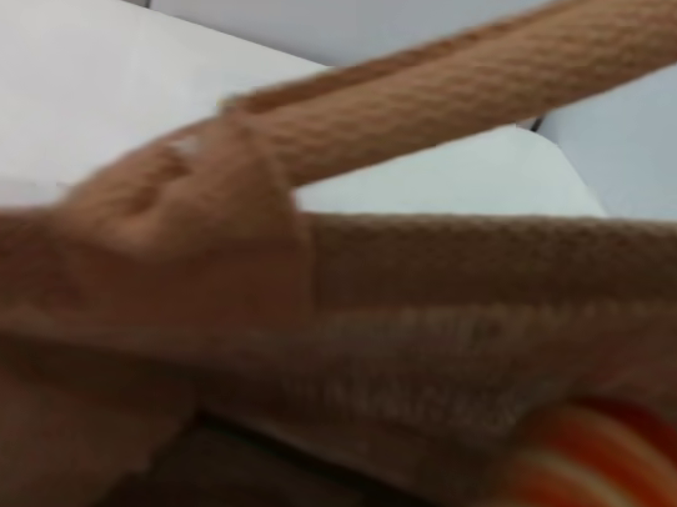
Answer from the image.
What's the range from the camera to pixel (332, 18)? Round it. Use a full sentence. In this image, the depth of pixel (332, 18) is roughly 71 cm.
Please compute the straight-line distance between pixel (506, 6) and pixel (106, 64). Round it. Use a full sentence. From pixel (506, 6) to pixel (106, 64) it is 37 cm.
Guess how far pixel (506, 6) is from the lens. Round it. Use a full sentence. Pixel (506, 6) is at a depth of 71 cm.
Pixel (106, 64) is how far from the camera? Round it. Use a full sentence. The camera is separated from pixel (106, 64) by 55 cm.
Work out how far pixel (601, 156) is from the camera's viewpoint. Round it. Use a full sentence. Pixel (601, 156) sits 67 cm from the camera.
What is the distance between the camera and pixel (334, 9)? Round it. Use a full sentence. The distance between the lens and pixel (334, 9) is 71 cm.
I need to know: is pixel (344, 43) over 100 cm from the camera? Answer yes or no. no
